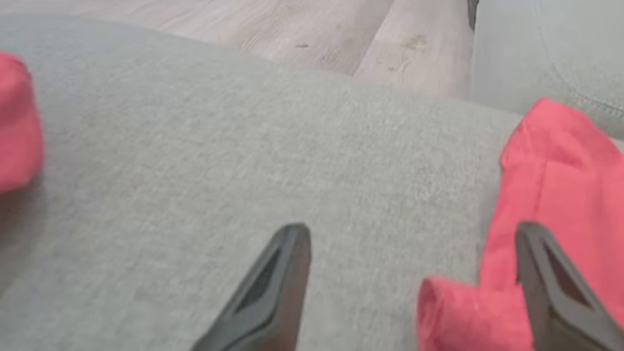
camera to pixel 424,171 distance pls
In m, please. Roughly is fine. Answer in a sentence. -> From where the picture was taken, pixel 424,171 is about 0.23 m away.
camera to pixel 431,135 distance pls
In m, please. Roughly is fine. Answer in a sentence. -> From where the picture was taken, pixel 431,135 is about 0.27 m away.
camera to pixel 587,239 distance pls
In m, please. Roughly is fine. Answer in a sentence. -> From where the picture was taken, pixel 587,239 is about 0.18 m away.
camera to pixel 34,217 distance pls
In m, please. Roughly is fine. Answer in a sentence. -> From where the picture was taken, pixel 34,217 is about 0.19 m away.
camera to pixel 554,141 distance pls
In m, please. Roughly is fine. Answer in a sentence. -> From where the picture was taken, pixel 554,141 is about 0.24 m away.
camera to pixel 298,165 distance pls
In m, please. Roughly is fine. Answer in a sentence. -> From where the picture was taken, pixel 298,165 is about 0.23 m away.
